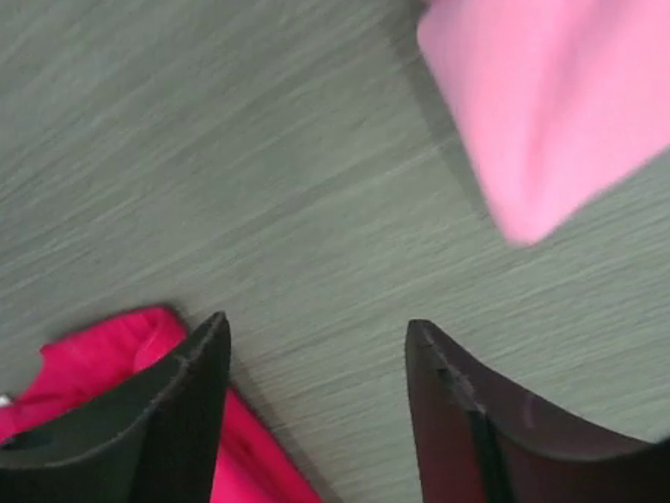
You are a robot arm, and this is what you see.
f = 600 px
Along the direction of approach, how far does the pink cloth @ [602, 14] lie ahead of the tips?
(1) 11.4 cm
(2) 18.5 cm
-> (1)
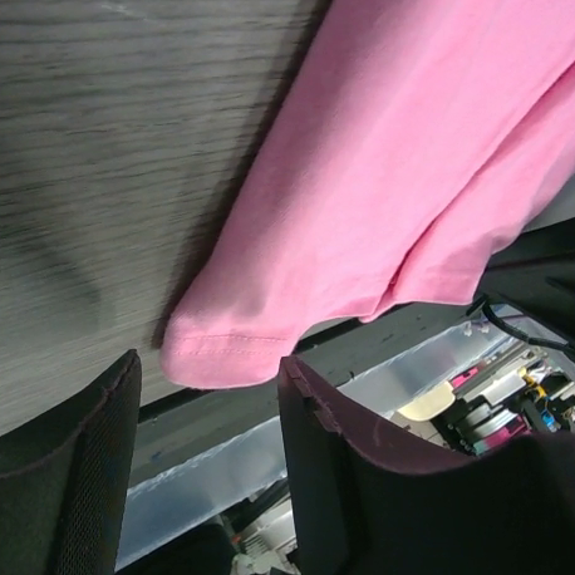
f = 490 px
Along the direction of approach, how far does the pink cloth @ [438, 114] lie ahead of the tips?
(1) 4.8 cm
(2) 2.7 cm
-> (1)
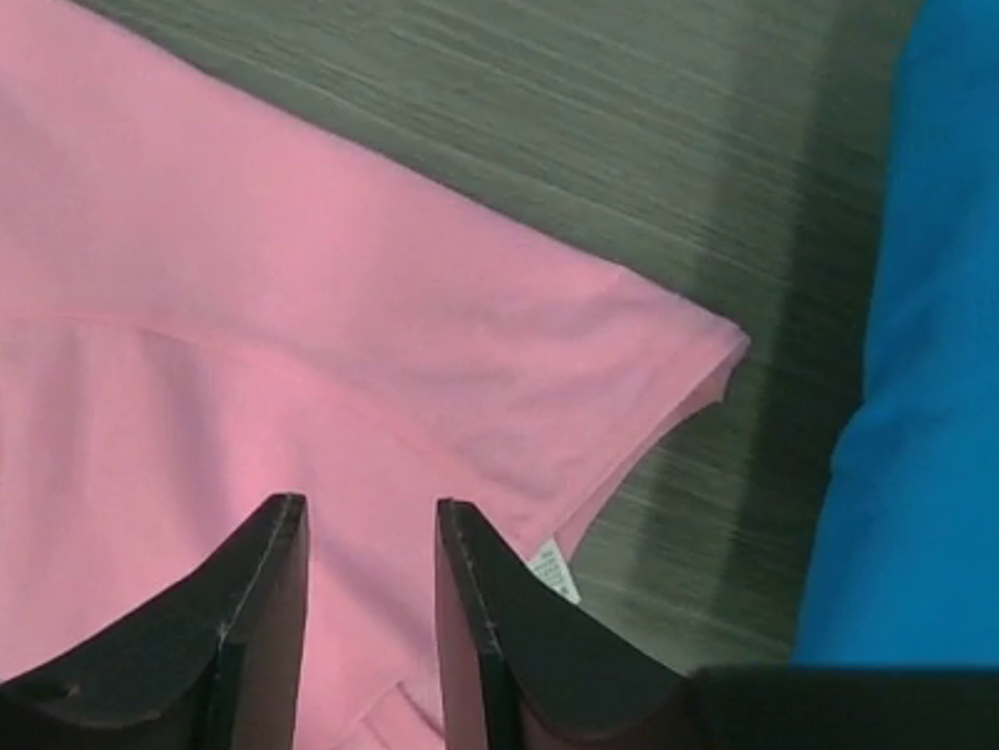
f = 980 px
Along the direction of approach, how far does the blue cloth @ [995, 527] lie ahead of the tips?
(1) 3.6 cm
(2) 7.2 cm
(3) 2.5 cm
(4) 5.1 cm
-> (4)
